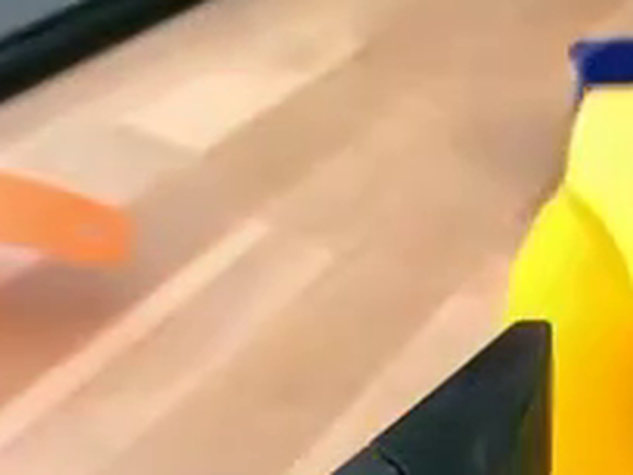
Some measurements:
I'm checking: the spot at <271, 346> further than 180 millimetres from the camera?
Yes.

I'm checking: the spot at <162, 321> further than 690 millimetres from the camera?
No.

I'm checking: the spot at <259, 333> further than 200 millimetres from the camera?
Yes.

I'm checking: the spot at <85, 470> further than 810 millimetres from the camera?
No.

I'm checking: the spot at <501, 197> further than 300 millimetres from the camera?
Yes.

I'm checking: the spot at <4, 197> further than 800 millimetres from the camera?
No.

